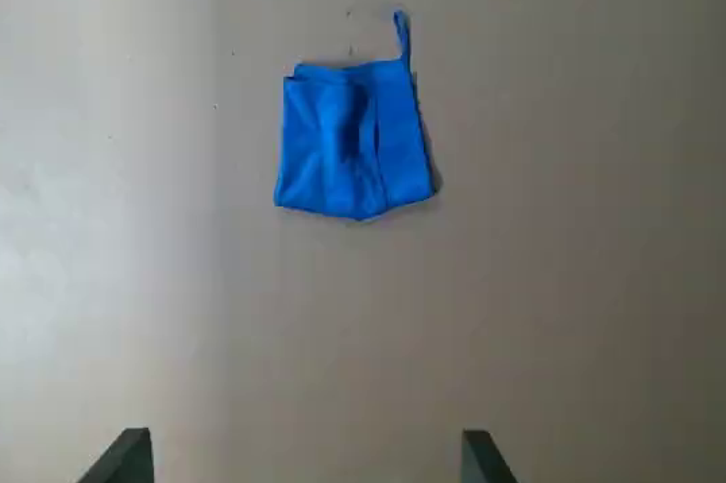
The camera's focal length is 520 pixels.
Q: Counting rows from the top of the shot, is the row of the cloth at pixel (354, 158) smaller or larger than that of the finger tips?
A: Smaller
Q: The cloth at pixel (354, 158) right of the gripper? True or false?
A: True
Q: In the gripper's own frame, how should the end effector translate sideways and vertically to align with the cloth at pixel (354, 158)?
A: 2.2 centimetres right / 10.5 centimetres up
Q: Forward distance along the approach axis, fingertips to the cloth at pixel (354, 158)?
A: 39.0 centimetres
